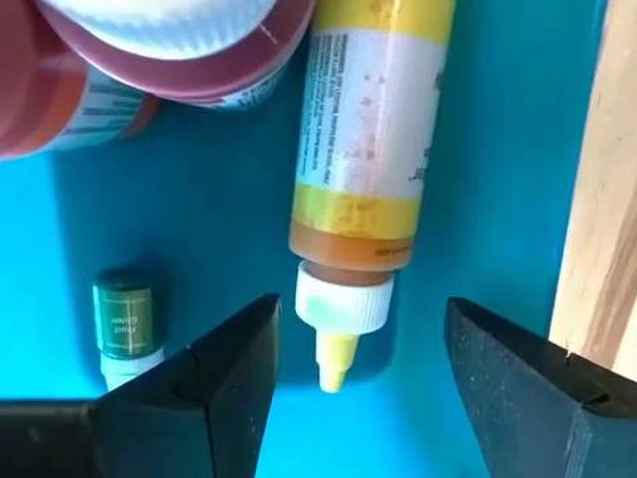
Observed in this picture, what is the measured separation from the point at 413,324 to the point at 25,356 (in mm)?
118

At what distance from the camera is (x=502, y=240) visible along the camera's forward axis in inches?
5.35

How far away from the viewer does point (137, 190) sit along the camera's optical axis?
0.118 meters

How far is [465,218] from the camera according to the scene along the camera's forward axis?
0.433 feet

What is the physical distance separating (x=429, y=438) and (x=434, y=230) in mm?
80

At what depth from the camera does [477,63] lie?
0.389 feet

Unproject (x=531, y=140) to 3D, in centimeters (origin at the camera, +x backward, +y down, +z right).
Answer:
(-12.8, -3.0, 6.5)

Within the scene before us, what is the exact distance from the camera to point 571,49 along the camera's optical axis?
122 millimetres

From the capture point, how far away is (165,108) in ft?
0.370

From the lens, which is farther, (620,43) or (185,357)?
(620,43)

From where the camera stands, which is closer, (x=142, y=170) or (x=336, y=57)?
(x=336, y=57)

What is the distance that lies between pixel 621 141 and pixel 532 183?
33 millimetres

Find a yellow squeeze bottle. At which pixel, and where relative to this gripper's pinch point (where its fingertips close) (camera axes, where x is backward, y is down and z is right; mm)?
[370,133], offset (14, -43, -2)

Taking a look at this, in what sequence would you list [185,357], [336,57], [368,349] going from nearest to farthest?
[185,357]
[336,57]
[368,349]

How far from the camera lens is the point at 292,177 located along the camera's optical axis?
4.78 inches

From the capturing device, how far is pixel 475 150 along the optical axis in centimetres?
12.6

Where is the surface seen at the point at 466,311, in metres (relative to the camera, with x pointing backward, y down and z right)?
(-0.095, 0.016, 0.033)

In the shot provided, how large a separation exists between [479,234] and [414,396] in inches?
2.41

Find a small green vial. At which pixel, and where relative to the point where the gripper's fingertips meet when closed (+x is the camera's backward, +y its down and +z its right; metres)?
(126,318), offset (-0.008, 0.001, -0.066)
